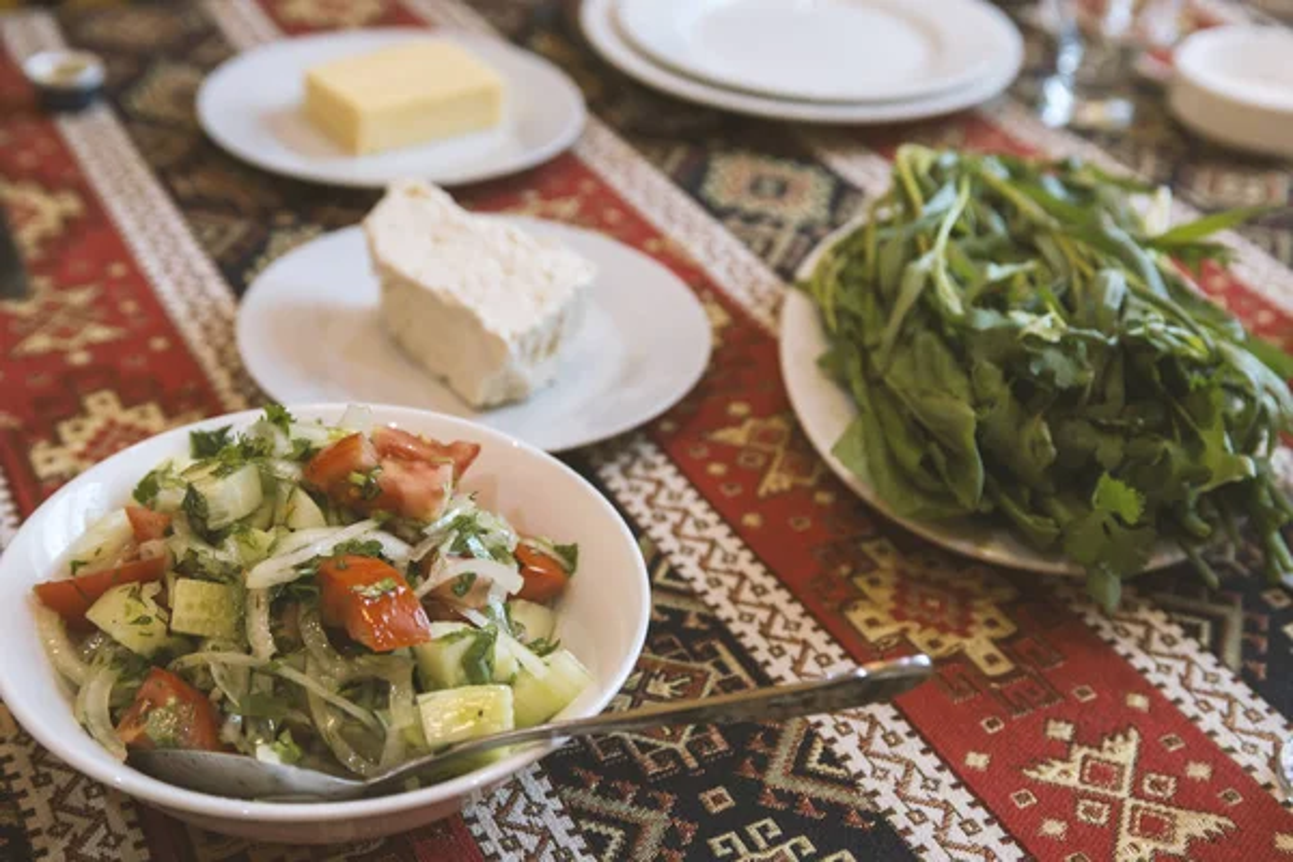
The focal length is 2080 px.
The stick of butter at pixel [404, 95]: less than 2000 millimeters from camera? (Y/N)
Y
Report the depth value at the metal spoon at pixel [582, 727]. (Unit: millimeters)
577
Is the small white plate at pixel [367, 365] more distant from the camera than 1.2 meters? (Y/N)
N
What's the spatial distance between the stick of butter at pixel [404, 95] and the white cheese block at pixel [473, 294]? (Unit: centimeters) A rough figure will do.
19
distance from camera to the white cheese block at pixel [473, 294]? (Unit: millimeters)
749
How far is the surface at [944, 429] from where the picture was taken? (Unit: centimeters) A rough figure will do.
70
